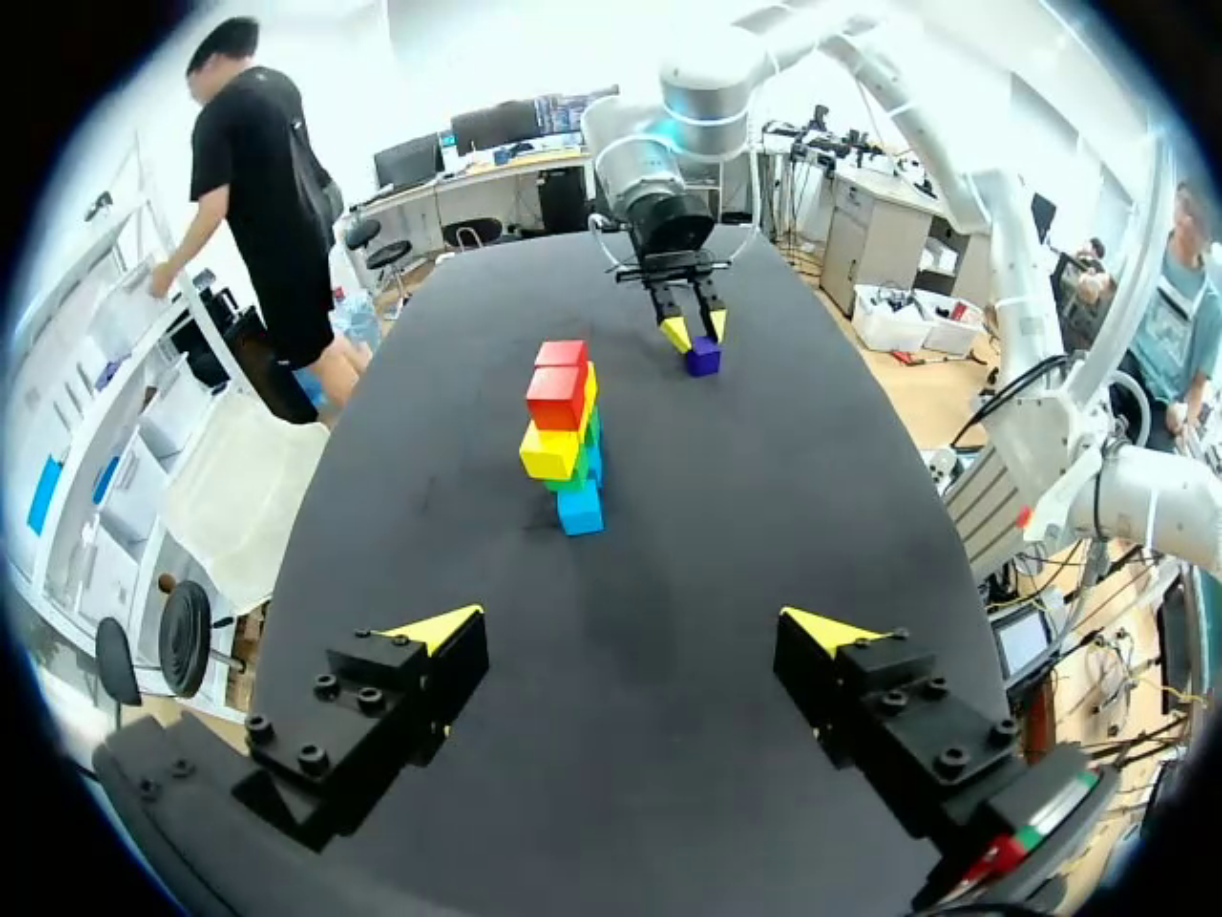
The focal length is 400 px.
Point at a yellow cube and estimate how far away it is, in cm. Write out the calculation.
Position in the image: (548, 449)
Edges: (520, 446), (575, 460)
Span in the image = √((575 - 520)² + (460 - 446)²) = 57 px
True span ≈ 3.8 cm
Distance from the camera = focal length × true span / span in the image = 400 × 3.8 / 57 = 26.7 cm
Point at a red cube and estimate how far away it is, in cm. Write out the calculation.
Position in the image: (558, 386)
Edges: (554, 429), (558, 366)
Span in the image = √((558 - 554)² + (429 - 366)²) = 63 px
True span ≈ 4.1 cm
Distance from the camera = focal length × true span / span in the image = 400 × 4.1 / 63 = 26.0 cm
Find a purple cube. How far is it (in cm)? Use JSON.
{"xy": [701, 358], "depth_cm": 40.4}
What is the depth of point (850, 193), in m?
1.43
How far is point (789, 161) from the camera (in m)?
1.86
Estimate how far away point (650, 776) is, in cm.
20.1
